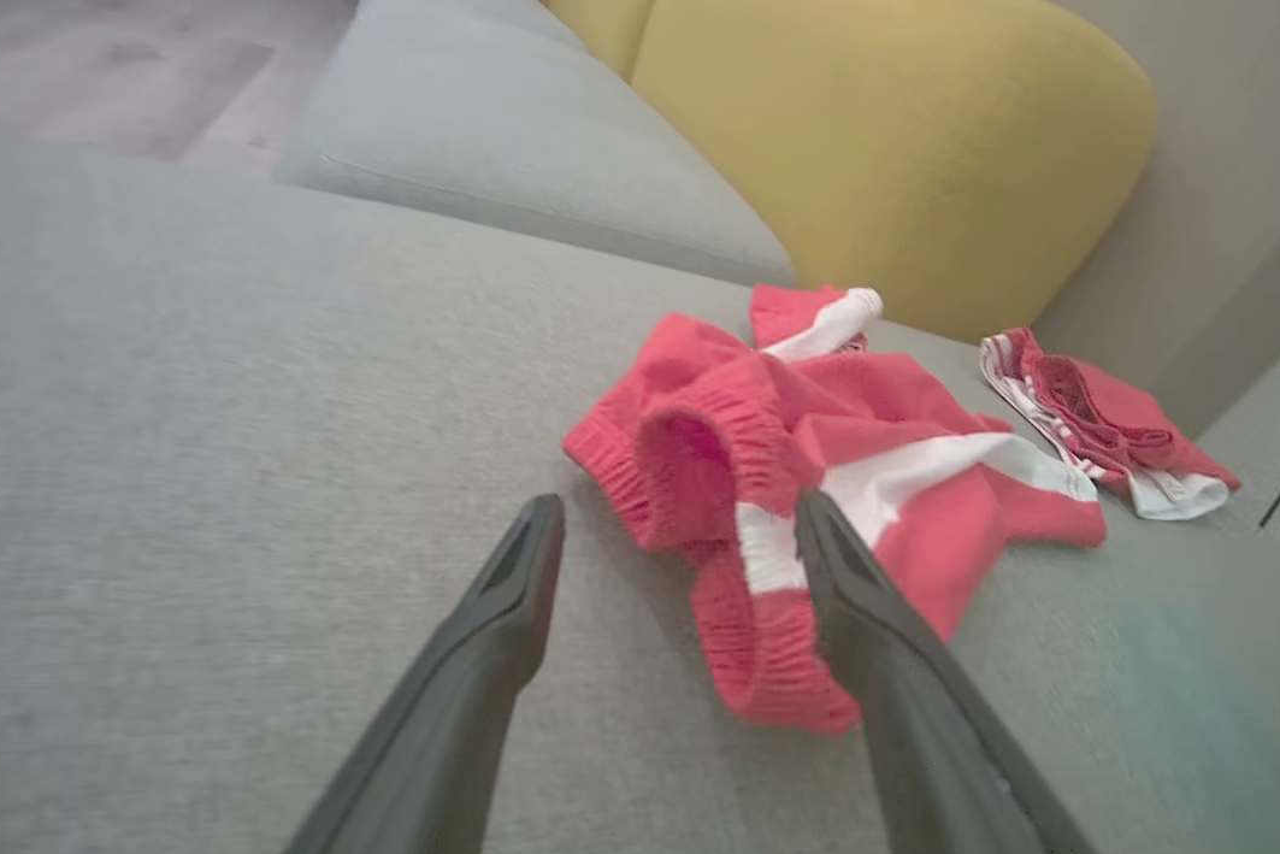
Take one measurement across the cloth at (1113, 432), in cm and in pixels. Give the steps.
Actual span ~ 20.8 cm
Endpoints: (987, 339), (1215, 508)
Span in the image = sqrt((1215 - 987)**2 + (508 - 339)**2) = 284 px
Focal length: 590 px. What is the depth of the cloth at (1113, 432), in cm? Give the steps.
Depth = focal length * actual span / span in the image = 590 * 20.8 / 284 = 43.2 cm
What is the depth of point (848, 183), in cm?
72.0
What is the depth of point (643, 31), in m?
1.375
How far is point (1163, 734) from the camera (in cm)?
24.6
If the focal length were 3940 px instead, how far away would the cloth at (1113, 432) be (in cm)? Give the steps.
Depth = focal length * actual span / span in the image = 3940 * 20.8 / 284 = 288.6 cm
